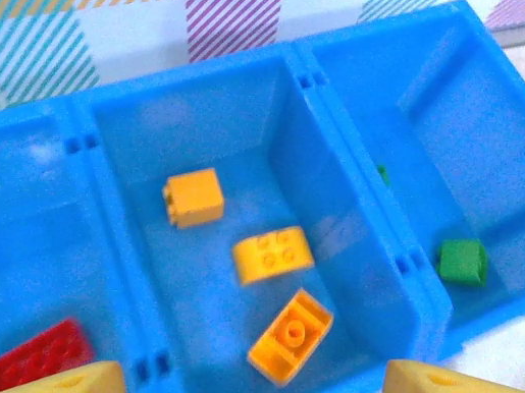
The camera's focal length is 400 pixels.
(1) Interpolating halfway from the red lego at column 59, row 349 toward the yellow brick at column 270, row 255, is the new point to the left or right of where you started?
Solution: Right
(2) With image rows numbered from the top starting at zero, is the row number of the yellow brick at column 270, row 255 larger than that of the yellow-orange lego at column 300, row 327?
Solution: No
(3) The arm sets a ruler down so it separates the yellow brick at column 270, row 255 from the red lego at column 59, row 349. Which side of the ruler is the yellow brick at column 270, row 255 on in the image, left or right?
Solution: Right
